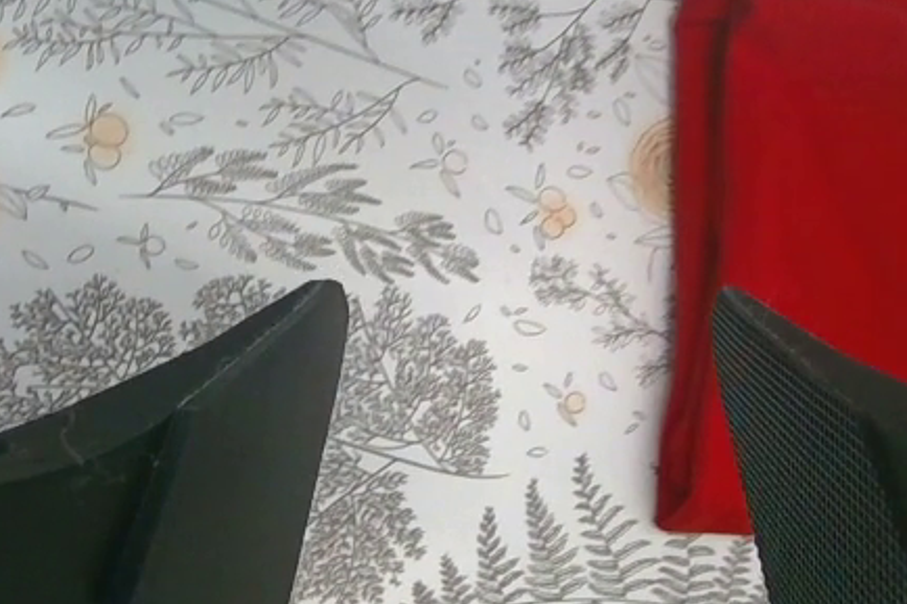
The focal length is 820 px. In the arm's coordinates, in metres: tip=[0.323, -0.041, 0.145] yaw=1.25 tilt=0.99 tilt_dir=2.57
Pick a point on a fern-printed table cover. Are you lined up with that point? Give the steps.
Fern-printed table cover: at (268, 5)
Spot straight below the gripper: (389, 284)
Gap right in the image ≈ -0.041 m
Gap up in the image ≈ 0.088 m
Image right, in the arm's axes = (cos(yaw), sin(yaw)) = (cos(1.25), sin(1.25)) = (0.315, 0.949)
Image up, in the arm's axes = (-sin(yaw), cos(yaw)) = (-0.949, 0.315)
Move = gap right × image right + gap up × image up = -0.041 × (0.315, 0.949) + 0.088 × (-0.949, 0.315) = (-0.096, -0.011) m
New position = tip + move = (0.323, -0.041) + (-0.096, -0.011) = (0.227, -0.052) m
Length of the move = √((-0.096)² + (-0.011)²) = 0.097 m
Lined up (within 0.02 m)? 0.097 ≥ 0.02, so no
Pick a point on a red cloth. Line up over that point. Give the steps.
Red cloth: at (905, 172)
Spot straight below the gripper: (389, 284)
Gap right in the image ≈ 0.193 m
Gap up in the image ≈ 0.042 m
Image right, in the arm's axes = (cos(yaw), sin(yaw)) = (cos(1.25), sin(1.25)) = (0.315, 0.949)
Image up, in the arm's axes = (-sin(yaw), cos(yaw)) = (-0.949, 0.315)
Move = gap right × image right + gap up × image up = 0.193 × (0.315, 0.949) + 0.042 × (-0.949, 0.315) = (0.021, 0.196) m
New position = tip + move = (0.323, -0.041) + (0.021, 0.196) = (0.344, 0.155) m
Length of the move = √(0.021² + 0.196²) = 0.197 m
Lined up before moving (within 0.02 m)? 0.197 ≥ 0.02, so no
